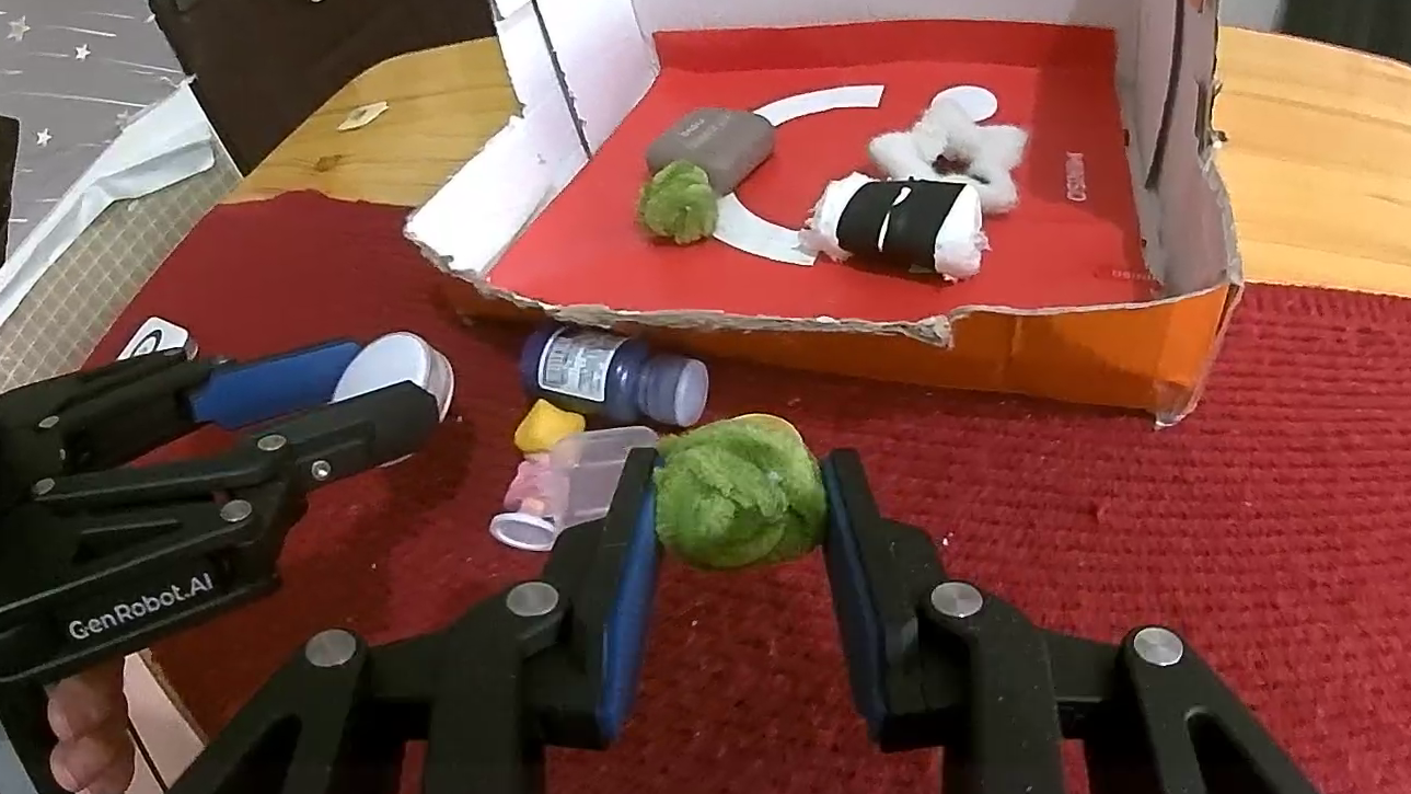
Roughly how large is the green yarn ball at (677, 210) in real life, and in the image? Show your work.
True size ≈ 3.2 cm
Edge pixels: (668, 239), (694, 164)
Apparent size = √((694 − 668)² + (239 − 164)²) = 79 px
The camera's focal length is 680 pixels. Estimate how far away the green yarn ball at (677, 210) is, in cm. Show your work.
Depth = focal length × true size / apparent size = 680 × 3.2 / 79 = 27.5 cm
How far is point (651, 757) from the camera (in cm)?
13.8
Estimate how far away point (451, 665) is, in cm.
6.3
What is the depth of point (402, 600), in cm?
18.1
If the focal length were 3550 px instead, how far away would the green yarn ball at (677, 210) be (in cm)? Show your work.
Depth = focal length × true size / apparent size = 3550 × 3.2 / 79 = 143.8 cm
